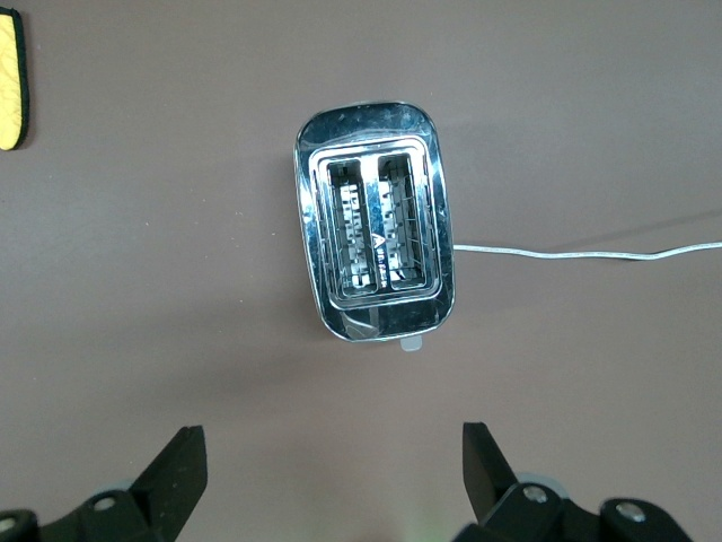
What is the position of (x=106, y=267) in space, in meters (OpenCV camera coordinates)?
(-0.374, -0.008, 0.630)

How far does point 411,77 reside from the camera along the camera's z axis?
1.982 ft

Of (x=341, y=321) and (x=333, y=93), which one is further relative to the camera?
(x=333, y=93)

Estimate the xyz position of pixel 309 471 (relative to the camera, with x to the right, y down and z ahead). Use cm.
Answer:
(-8.4, 30.9, 67.6)

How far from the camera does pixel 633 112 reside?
615 millimetres

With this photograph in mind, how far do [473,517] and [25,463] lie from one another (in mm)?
702

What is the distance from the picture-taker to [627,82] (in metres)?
0.609

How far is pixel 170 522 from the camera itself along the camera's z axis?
0.407ft

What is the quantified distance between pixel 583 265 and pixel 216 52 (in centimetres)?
60.6

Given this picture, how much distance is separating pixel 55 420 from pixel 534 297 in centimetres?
74.6

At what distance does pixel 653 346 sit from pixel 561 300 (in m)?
0.164

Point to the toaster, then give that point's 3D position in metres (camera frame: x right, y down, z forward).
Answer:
[373, 230], at (0.010, -0.043, 0.452)

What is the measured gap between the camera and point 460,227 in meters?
0.632

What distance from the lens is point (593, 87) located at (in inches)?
23.99

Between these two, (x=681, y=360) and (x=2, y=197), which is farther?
(x=681, y=360)

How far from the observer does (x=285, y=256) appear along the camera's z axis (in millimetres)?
633

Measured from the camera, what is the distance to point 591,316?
65.2 centimetres

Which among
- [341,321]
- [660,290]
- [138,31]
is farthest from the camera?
[660,290]
